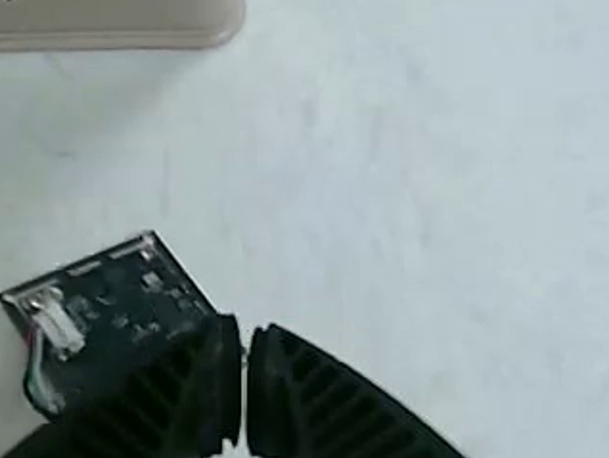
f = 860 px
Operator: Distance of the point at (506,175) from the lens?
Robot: Estimated at 0.330 metres.
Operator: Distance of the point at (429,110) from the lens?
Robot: Estimated at 0.340 metres.
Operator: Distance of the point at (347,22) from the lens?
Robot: Estimated at 0.355 metres.
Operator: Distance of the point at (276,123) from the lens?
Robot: Estimated at 0.337 metres.
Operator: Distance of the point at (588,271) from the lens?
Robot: Estimated at 0.316 metres.
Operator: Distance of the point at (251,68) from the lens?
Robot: Estimated at 0.346 metres.
